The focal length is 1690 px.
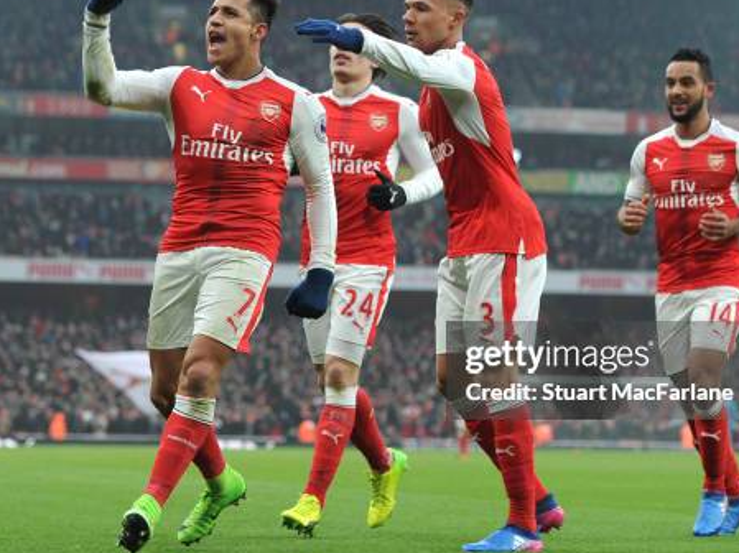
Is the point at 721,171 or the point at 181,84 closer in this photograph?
the point at 181,84

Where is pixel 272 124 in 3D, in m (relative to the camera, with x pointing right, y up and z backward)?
(-0.43, 0.67, -7.47)

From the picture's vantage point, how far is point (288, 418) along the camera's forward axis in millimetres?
41713

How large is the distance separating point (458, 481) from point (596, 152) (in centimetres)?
3614

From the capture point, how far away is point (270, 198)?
7.53 meters

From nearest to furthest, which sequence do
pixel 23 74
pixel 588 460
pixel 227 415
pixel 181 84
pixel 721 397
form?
pixel 181 84, pixel 721 397, pixel 588 460, pixel 227 415, pixel 23 74

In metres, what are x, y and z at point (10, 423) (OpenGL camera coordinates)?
(-8.61, -3.54, -40.60)

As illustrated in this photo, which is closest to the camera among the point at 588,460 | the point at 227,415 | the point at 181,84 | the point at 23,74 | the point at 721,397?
the point at 181,84

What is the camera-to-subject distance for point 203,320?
285 inches

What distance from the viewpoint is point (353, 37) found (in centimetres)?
670

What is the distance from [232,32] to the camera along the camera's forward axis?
24.7ft

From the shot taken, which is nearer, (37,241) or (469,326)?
(469,326)

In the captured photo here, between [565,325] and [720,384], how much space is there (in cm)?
3326

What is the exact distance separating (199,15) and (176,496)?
40.2 meters

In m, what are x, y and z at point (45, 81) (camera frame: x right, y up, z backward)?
(-9.29, 5.58, -48.27)

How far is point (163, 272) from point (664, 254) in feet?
11.4

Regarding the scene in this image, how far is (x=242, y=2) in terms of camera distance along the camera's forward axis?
7634mm

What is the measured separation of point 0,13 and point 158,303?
43.6 meters

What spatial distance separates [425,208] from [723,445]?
40.5 m

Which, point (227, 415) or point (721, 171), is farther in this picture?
point (227, 415)

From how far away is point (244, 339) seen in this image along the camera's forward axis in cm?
738

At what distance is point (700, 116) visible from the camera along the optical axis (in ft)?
31.8

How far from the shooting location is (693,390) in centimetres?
946
